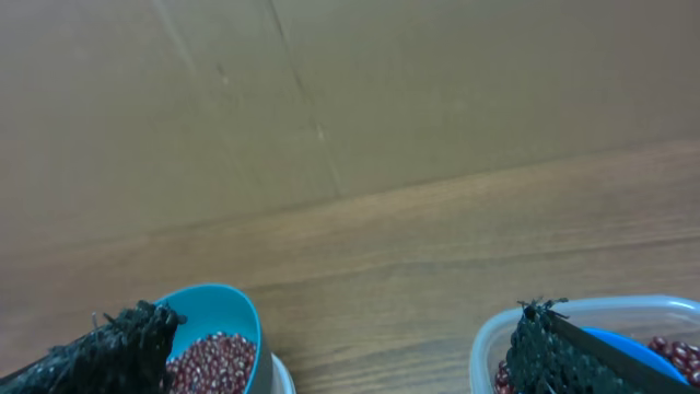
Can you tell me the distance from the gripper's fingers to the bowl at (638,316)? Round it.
25 cm
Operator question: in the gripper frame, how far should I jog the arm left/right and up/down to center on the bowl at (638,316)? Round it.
right: 19 cm, then down: 10 cm
